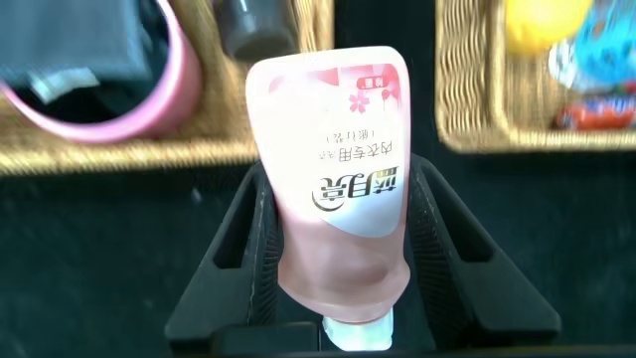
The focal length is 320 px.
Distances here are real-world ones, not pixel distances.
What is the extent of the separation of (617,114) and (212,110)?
323 mm

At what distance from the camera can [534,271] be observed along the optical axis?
11.37 inches

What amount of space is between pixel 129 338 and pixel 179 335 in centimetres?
20.3

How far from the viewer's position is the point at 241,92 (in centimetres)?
23.0

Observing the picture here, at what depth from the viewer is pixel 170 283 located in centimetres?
22.7

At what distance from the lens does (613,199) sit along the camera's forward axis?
306mm

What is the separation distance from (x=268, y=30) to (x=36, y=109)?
0.405ft

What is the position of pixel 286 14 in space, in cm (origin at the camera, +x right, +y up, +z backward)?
(-1.5, 9.6, -18.9)

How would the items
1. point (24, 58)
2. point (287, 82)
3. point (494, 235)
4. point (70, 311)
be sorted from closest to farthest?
point (287, 82) < point (24, 58) < point (70, 311) < point (494, 235)

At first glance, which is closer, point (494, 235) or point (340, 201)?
point (340, 201)

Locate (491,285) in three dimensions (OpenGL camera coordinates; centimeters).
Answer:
(4.1, -2.4, -7.2)

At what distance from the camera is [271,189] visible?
10.9 cm

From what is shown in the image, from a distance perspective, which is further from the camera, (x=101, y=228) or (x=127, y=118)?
(x=101, y=228)

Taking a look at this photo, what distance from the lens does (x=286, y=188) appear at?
104mm

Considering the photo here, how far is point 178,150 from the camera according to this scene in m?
0.164

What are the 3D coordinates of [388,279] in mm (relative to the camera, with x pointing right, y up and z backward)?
(28, -37, -116)

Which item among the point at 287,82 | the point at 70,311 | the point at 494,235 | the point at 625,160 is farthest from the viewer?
the point at 625,160

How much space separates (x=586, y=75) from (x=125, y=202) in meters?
0.365

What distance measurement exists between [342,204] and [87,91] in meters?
0.138

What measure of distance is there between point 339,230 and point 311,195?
0.016 meters

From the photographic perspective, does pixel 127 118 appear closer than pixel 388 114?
No

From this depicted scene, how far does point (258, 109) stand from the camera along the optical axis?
9.7 centimetres

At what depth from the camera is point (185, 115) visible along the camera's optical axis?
20.7cm
